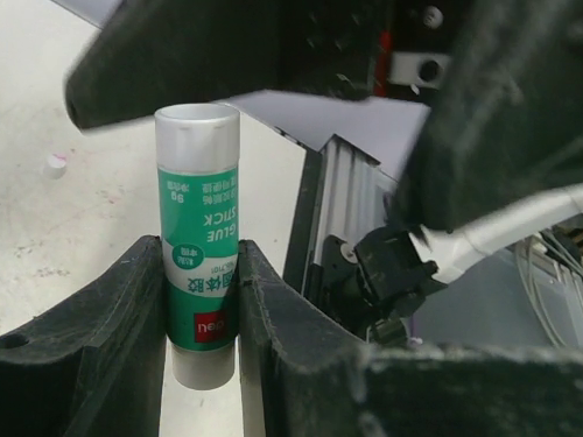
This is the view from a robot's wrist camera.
the glue stick real width - 0.018 m
deeper object, the glue stick vs the small white cap seen at (201,367) - The small white cap
